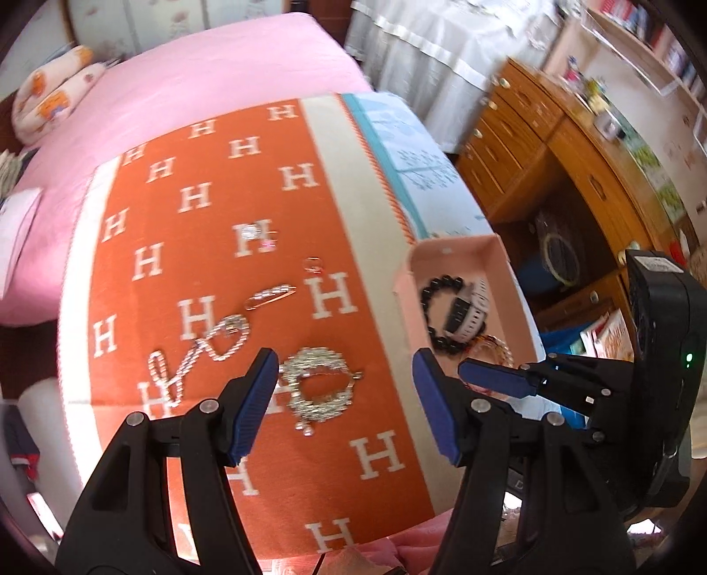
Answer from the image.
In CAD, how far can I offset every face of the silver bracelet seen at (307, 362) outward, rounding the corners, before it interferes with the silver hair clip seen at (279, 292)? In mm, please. around 61 mm
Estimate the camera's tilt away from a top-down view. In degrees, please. around 22 degrees
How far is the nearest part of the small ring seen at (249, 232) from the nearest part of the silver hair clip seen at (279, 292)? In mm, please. around 69 mm
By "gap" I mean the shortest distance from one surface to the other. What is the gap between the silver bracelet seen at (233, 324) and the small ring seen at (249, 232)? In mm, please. around 94 mm
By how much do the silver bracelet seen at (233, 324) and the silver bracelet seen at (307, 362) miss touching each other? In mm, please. around 49 mm
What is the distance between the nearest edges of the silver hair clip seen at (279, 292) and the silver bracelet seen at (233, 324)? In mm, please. around 10 mm
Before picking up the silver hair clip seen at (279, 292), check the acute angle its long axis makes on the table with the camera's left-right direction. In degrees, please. around 24 degrees
